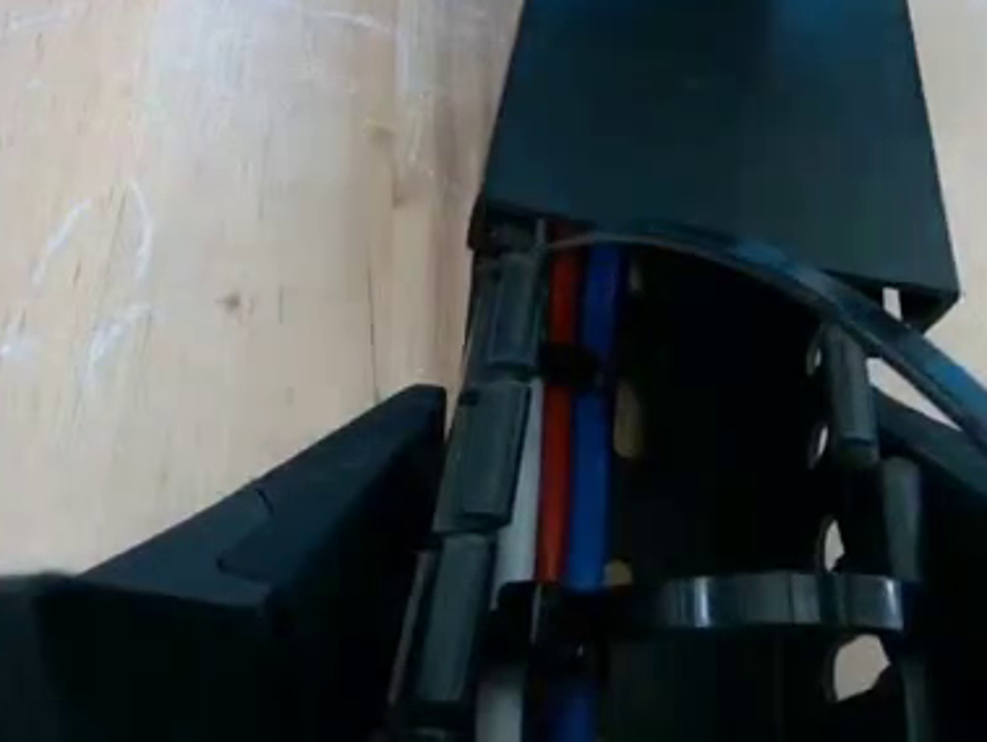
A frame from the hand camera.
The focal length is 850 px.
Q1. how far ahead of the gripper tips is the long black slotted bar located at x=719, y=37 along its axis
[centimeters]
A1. Looks like 4.4 cm.

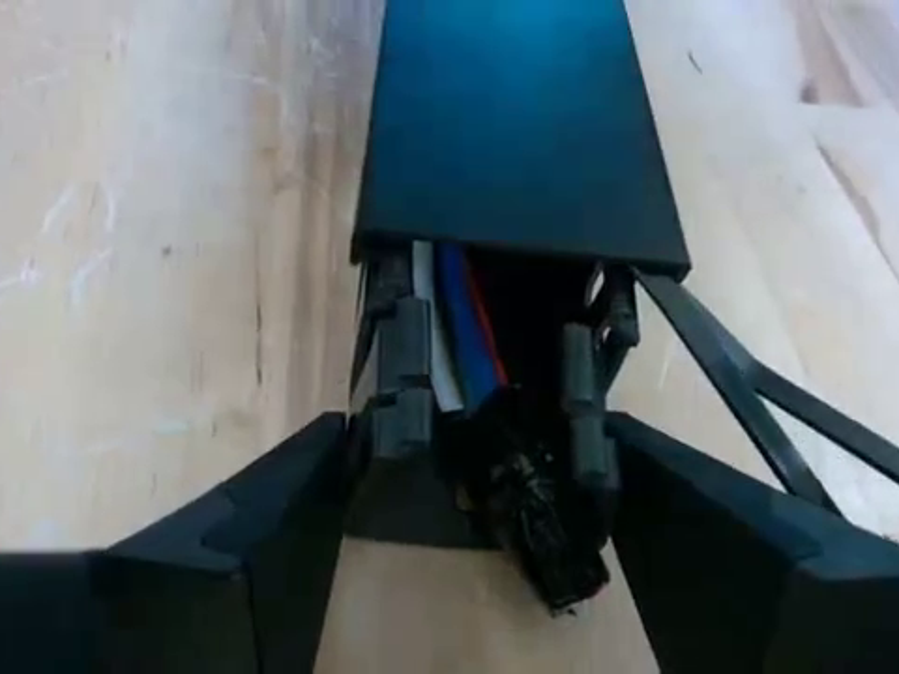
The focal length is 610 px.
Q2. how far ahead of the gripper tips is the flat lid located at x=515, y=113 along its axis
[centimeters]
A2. Looks like 2.5 cm.

